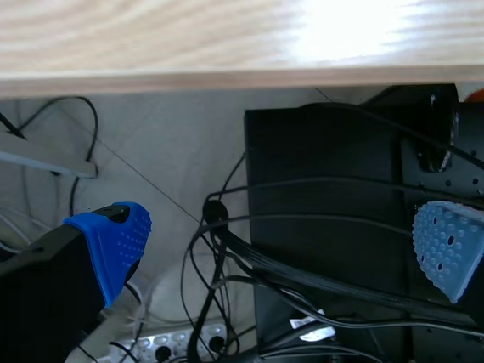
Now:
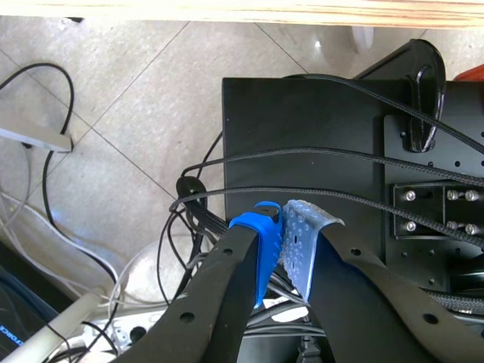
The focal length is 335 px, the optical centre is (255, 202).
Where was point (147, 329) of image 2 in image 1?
[171, 349]
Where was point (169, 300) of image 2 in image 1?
[193, 319]
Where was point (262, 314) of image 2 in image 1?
[290, 335]
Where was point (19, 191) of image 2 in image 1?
[47, 217]
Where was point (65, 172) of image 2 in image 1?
[90, 197]
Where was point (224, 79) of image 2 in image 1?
[247, 111]
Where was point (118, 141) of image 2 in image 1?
[140, 165]
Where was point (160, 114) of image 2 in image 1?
[179, 138]
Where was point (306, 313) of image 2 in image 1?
[332, 333]
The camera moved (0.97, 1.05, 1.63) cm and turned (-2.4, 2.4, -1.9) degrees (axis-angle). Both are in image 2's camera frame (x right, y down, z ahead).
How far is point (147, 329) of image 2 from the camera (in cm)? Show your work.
In image 1: (171, 349)
Lens distortion: small
Without the rotation = (171, 349) rotated by (2.4, -2.4, 1.9) degrees = (153, 331)
Parallax in x = 153 - 147 = 6 px, too small to triangulate
Estimated depth ≈ 75.4 cm
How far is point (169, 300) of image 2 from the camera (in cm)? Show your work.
In image 1: (193, 319)
Lens distortion: small
Without the rotation = (193, 319) rotated by (2.4, -2.4, 1.9) degrees = (176, 302)
Parallax in x = 176 - 169 = 7 px, too small to triangulate
Estimated depth ≈ 77.9 cm
